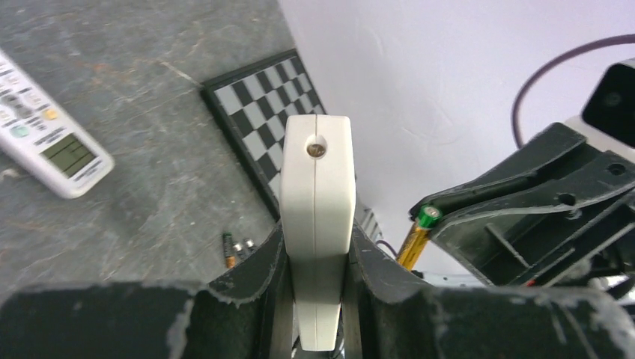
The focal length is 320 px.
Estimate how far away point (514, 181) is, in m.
0.179
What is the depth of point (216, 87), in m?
0.421
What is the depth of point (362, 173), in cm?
81.1
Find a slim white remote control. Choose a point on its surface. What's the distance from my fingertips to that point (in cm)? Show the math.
Where the fingertips would meet: pixel (318, 220), depth ~ 14.9 cm
Slim white remote control: pixel (49, 145), depth ~ 24.2 cm
Ahead = object depth - fingertip depth = 24.2 - 14.9 = 9.3 cm
Right of the fingertips ~ -20.5 cm
Down from the fingertips ~ -4.5 cm
Straight-line distance = sqrt(ahead**2 + right**2 + down**2) = sqrt(9.3**2 + (-20.5)**2 + (-4.5)**2) = 23.0 cm
